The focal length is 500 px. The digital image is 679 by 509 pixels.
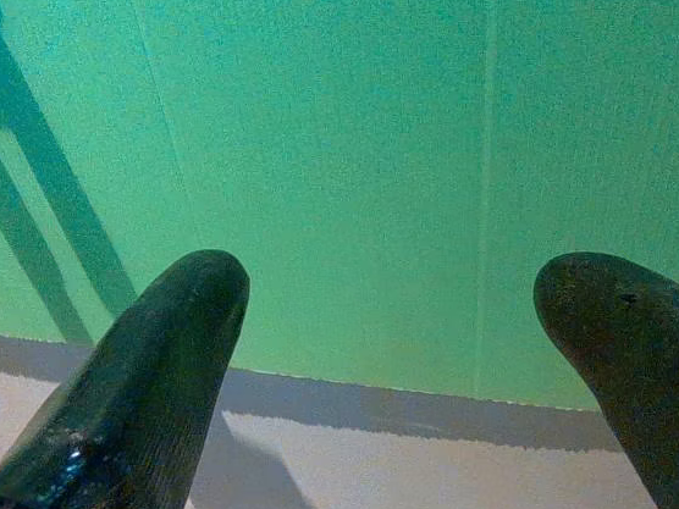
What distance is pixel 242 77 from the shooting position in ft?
0.583

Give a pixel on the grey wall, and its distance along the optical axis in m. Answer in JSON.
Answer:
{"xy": [397, 496], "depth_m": 0.317}

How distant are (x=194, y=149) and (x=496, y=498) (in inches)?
9.97

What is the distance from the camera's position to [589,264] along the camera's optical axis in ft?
0.282

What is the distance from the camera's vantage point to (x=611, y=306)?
78mm

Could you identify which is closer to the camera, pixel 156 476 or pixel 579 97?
pixel 156 476

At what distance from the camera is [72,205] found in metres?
0.237

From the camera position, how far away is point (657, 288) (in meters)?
0.074

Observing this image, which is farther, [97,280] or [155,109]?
[97,280]

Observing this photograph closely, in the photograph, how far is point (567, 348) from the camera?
91 mm

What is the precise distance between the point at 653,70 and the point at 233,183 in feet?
0.497

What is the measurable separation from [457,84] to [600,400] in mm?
109

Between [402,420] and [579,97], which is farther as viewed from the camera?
[402,420]

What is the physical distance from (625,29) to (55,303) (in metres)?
0.296

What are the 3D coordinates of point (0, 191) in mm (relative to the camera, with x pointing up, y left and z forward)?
(31, 164, 246)

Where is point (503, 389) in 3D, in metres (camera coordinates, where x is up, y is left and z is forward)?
(-0.061, -0.074, 0.220)

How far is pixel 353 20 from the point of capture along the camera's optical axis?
0.157m

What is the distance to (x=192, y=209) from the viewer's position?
216 millimetres
